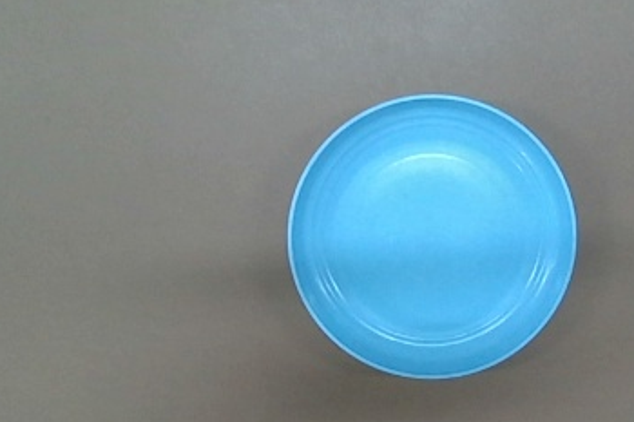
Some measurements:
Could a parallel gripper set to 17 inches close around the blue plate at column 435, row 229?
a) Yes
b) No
a
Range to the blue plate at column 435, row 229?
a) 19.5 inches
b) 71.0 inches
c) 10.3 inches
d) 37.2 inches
a
